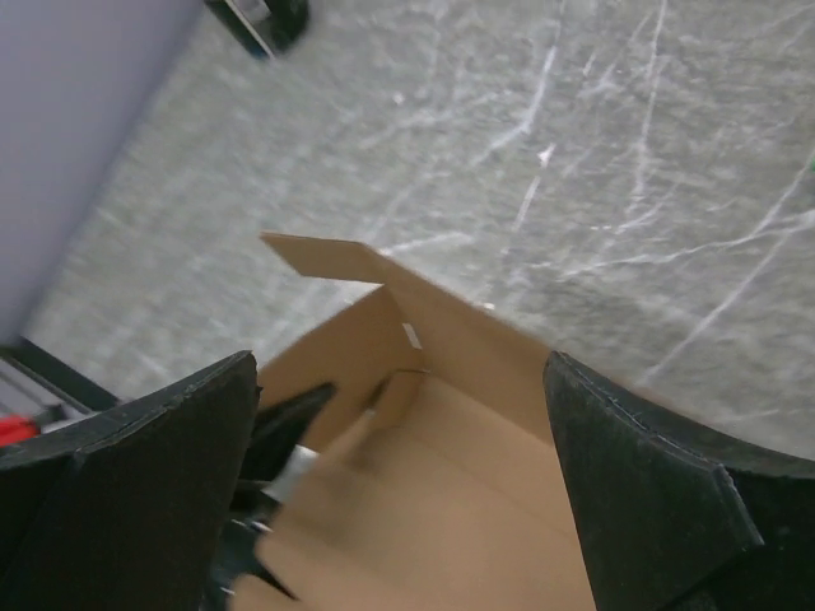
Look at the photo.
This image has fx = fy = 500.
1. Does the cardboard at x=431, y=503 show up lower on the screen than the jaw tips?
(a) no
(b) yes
b
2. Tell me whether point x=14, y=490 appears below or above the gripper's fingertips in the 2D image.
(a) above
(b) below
b
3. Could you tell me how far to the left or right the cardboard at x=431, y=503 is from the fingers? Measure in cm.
right: 1.7 centimeters
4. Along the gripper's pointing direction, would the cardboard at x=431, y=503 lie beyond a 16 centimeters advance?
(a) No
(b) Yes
a
